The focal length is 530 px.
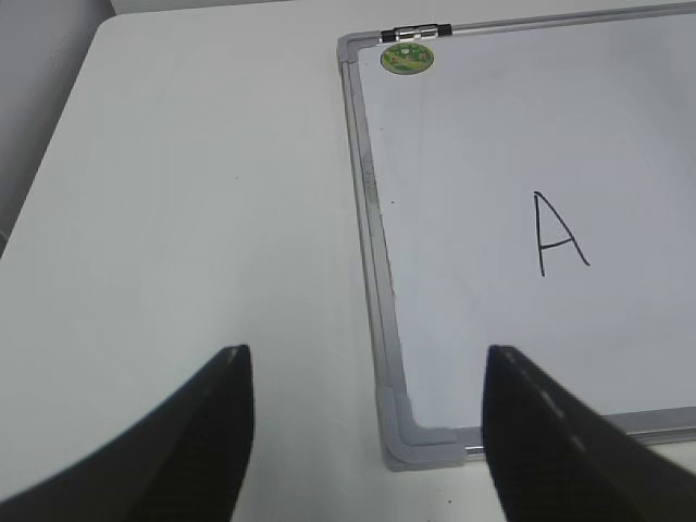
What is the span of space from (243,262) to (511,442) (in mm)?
328

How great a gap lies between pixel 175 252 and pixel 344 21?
33.7cm

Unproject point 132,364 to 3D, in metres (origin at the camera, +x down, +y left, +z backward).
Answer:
(0.082, 0.145, -0.362)

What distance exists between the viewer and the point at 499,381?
4.14 inches

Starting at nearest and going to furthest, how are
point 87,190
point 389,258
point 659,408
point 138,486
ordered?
point 138,486 < point 659,408 < point 389,258 < point 87,190

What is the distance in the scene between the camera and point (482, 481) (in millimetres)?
304

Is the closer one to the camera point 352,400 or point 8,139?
point 352,400

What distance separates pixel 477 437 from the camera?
315 mm

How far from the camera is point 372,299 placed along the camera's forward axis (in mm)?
379

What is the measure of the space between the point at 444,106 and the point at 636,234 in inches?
7.88

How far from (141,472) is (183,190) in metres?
0.409

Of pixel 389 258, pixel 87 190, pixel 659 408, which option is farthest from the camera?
pixel 87 190

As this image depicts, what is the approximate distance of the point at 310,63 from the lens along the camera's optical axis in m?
0.555

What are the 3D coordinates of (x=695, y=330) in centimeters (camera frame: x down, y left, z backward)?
(5.6, -22.3, -34.6)

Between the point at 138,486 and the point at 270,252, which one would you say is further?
the point at 270,252

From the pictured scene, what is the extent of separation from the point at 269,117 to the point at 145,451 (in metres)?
0.457

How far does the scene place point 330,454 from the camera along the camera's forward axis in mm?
318

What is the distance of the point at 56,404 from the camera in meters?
0.349

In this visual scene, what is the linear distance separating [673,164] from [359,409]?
320mm

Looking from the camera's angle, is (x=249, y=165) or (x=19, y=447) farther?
(x=249, y=165)

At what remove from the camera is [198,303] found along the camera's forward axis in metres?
0.388

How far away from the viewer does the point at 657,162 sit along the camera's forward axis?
43.5 cm

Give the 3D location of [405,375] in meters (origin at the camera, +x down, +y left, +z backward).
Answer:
(0.085, -0.036, -0.342)
